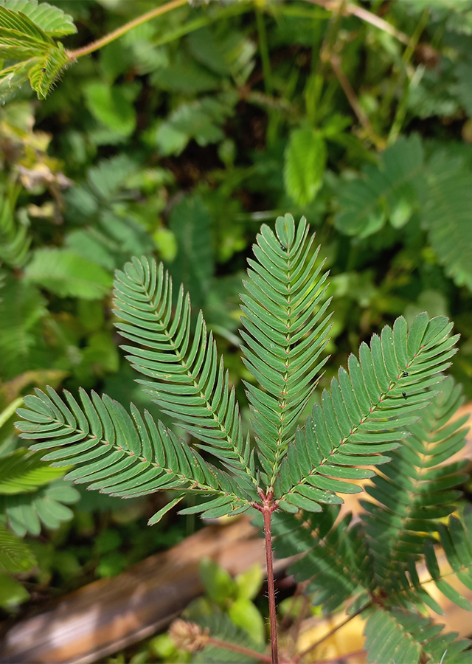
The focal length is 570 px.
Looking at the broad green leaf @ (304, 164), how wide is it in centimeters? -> Just about 1.4cm.
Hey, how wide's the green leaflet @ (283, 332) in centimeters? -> It measures about 1.5cm.
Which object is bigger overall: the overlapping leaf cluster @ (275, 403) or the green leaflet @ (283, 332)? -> That would be the overlapping leaf cluster.
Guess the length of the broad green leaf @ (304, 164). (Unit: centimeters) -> 2.6cm.
